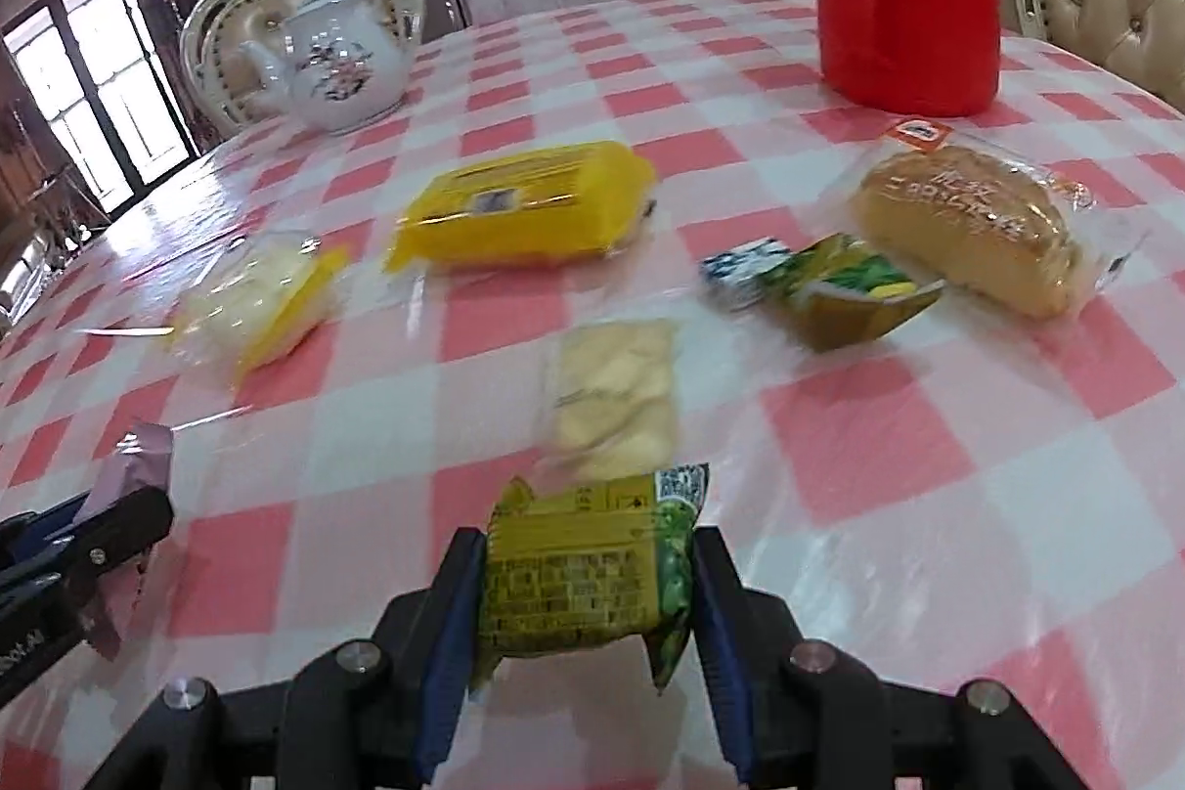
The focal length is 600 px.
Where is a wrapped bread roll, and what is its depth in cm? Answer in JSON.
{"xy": [971, 233], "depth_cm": 17.4}
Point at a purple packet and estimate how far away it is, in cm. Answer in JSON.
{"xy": [140, 467], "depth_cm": 16.6}
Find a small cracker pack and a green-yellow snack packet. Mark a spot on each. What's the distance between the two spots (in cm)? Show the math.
Small cracker pack: at (614, 399), depth ≈ 18.1 cm
Green-yellow snack packet: at (590, 575), depth ≈ 10.7 cm
Offset in the image plane ≈ 3.3 cm
Depth offset = 18.1 − 10.7 = 7.4 cm
Total distance = √(offset in the image plane² + depth offset²) = √(3.3² + 7.4²) = 8.1 cm
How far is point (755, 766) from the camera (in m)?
0.064
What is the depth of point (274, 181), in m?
0.479
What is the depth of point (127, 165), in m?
3.571
